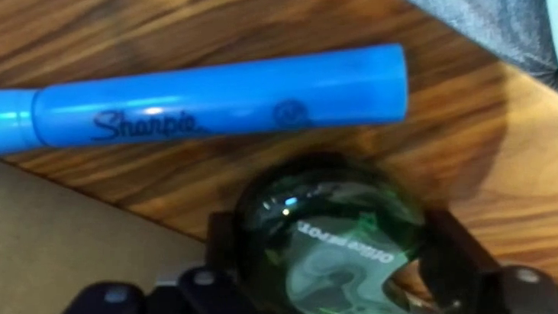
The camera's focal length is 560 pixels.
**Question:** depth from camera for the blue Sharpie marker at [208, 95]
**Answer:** ~13.5 cm

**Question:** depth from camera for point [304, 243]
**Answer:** ~15.1 cm

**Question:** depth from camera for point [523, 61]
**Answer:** ~63.3 cm

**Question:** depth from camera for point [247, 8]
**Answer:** ~13.7 cm

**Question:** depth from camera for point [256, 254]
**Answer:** ~15.4 cm

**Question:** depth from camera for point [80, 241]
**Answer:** ~15.4 cm

